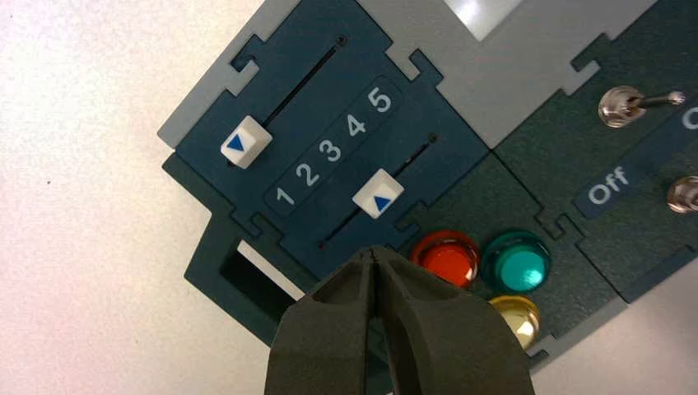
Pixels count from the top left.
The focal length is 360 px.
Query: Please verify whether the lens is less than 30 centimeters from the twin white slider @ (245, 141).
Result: yep
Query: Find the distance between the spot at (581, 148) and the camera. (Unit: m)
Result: 0.154 meters
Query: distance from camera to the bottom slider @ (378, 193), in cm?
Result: 14.6 centimeters
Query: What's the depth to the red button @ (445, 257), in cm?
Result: 16.1 centimeters
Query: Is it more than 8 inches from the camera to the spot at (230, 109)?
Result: nope
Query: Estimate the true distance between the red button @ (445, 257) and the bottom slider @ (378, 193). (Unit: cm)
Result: 4.5 centimeters
